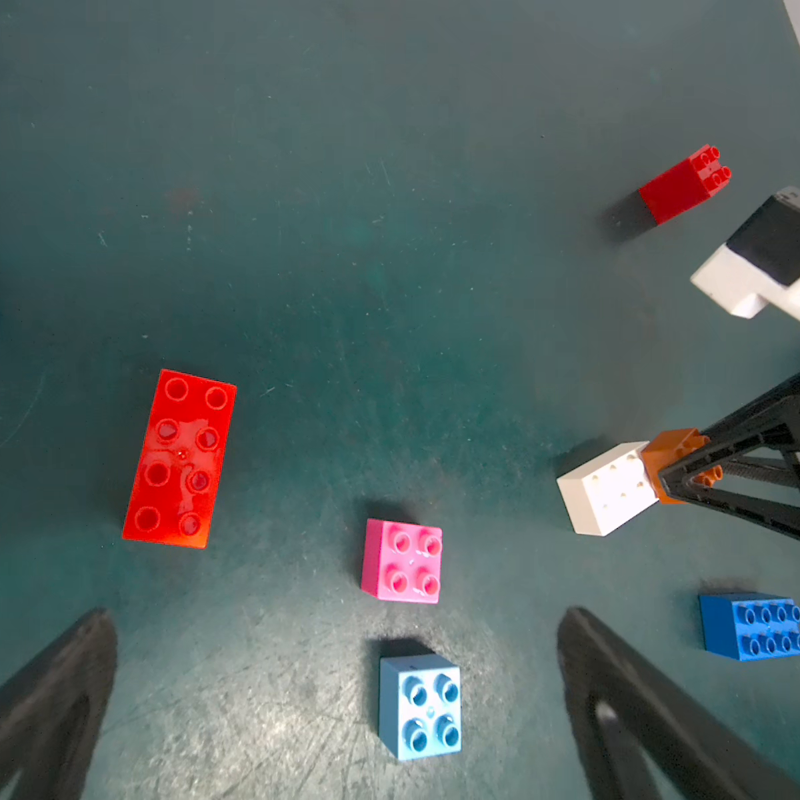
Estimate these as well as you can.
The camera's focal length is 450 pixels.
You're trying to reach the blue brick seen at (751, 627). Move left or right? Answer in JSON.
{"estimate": "right"}
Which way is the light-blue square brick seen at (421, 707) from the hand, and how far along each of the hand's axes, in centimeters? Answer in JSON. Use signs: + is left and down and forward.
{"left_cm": -3.6, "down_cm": 11.2, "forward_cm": 5.1}
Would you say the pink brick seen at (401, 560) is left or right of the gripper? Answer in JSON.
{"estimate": "right"}
